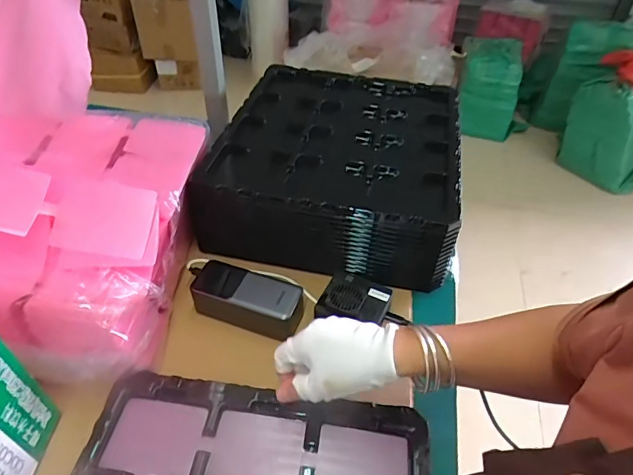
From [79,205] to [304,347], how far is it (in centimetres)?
26.2

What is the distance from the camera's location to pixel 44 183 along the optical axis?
0.462 metres

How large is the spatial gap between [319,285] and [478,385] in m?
0.260

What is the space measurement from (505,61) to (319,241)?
207.9 centimetres

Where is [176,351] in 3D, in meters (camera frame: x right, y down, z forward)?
(-0.163, 0.132, 0.540)

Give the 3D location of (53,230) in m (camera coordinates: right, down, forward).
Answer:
(-0.254, -0.007, 0.449)

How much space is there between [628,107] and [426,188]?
1.761m

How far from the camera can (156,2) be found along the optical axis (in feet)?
7.285

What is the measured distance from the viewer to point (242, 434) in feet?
1.562

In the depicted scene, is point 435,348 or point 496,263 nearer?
point 435,348

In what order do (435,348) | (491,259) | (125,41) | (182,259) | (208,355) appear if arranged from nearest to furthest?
(435,348), (208,355), (182,259), (491,259), (125,41)

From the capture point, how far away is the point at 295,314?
0.540m

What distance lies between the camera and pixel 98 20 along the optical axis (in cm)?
234.3

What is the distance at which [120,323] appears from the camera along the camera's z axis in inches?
17.66

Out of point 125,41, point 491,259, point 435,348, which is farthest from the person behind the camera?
point 125,41

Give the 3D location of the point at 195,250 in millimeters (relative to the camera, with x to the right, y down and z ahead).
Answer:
(-169, 19, 650)

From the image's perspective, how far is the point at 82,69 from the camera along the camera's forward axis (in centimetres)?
77.6

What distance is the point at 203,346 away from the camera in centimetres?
54.5

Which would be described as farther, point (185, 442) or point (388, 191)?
point (388, 191)

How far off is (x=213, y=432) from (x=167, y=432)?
48mm

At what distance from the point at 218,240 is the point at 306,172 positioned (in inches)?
6.02

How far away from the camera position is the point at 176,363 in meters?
0.531

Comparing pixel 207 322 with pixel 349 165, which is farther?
pixel 349 165
